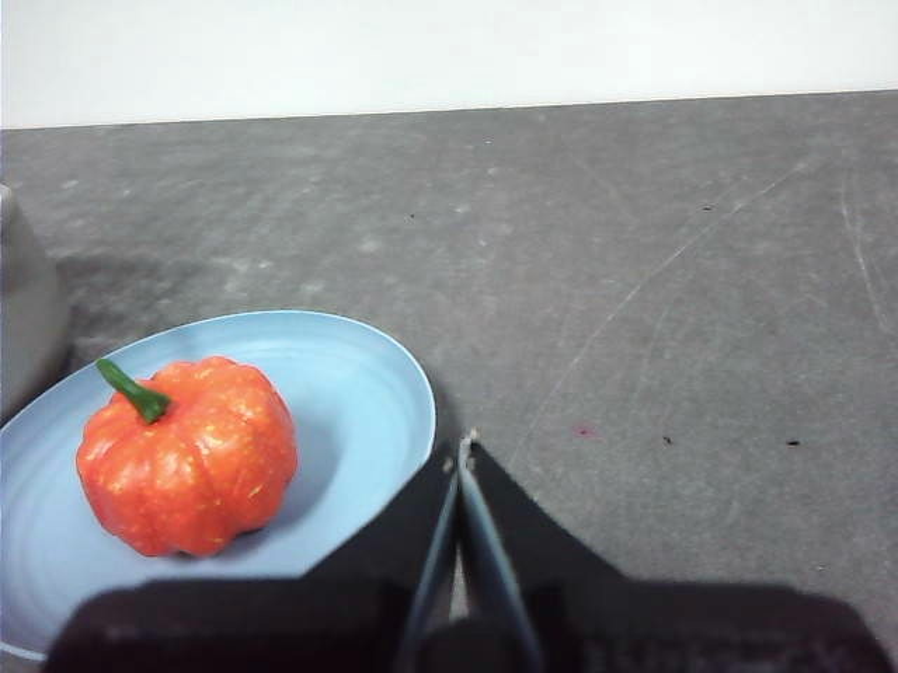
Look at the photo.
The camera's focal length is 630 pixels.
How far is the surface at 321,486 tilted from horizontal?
2 deg
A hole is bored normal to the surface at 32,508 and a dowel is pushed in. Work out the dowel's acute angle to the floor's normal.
21 deg
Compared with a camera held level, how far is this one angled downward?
35 deg
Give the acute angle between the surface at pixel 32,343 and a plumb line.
7 deg
